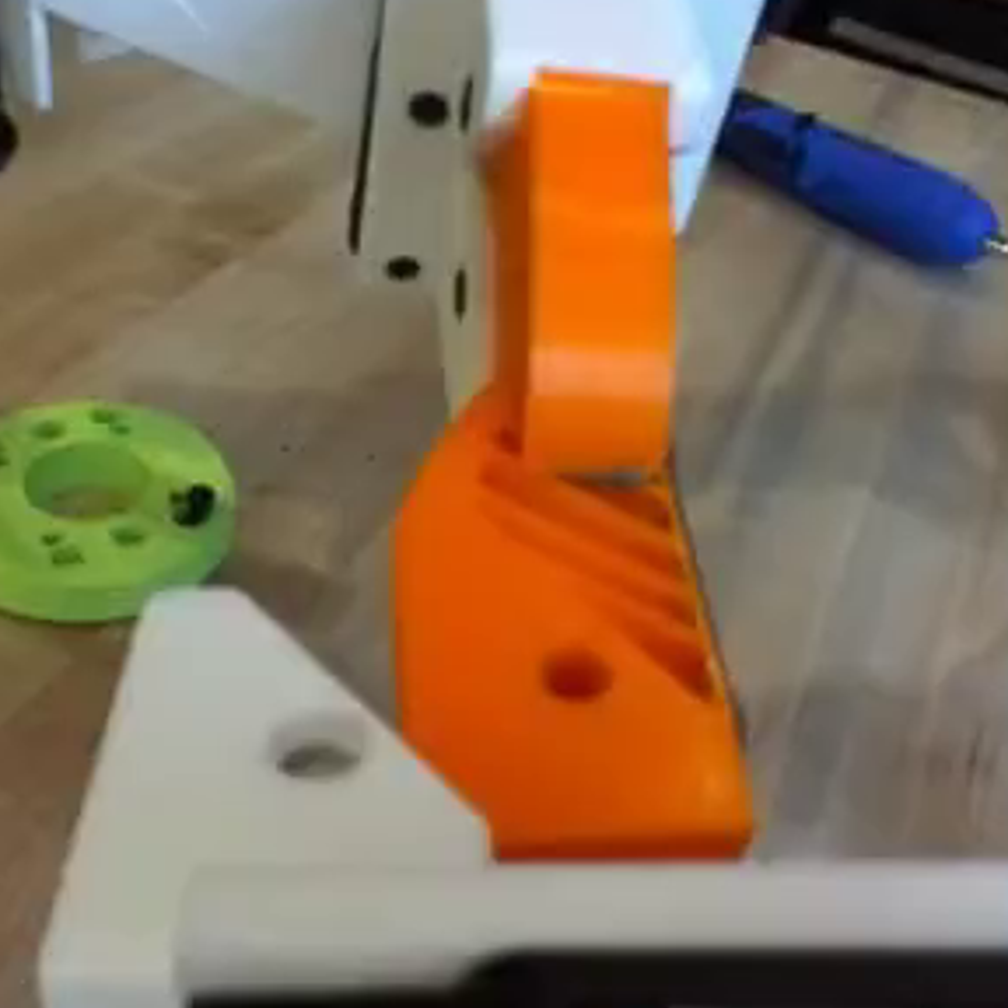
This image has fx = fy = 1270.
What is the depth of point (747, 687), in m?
0.396
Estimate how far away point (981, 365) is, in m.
0.587
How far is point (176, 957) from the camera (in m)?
0.106
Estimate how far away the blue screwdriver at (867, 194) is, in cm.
64.2
